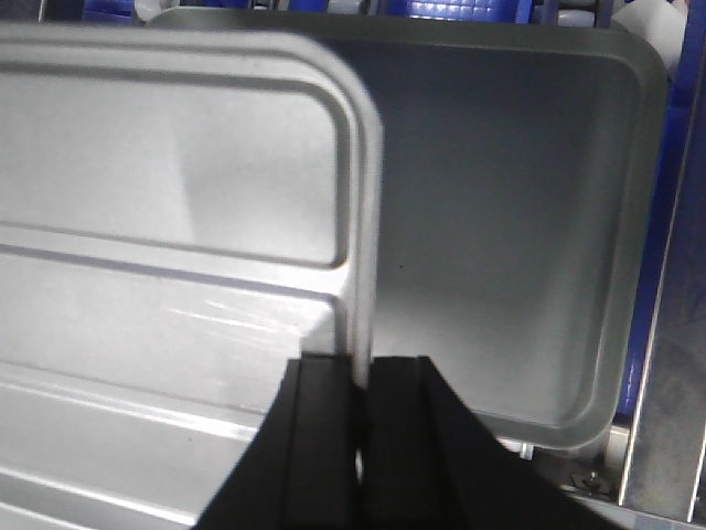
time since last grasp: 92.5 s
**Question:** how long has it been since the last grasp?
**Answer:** 92.5 seconds

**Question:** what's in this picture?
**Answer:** it's a close-up of a pale, ribbed panel-like piece in front of black gripper fingers, with an empty grey tray beside it and some blue behind.

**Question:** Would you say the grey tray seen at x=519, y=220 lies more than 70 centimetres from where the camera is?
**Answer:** no

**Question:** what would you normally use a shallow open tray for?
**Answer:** it's normally used for holding, sorting or carrying things.

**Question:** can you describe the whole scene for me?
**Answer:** a light silvery piece with raised ridges fills the left side, and an empty grey tray with rounded corners sits on the right. black gripper fingers poke in from the bottom middle. bits of blue and metal show around the top and right edges.

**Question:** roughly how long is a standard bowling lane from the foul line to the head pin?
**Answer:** it's about 60 feet, or a bit over 18 metres.

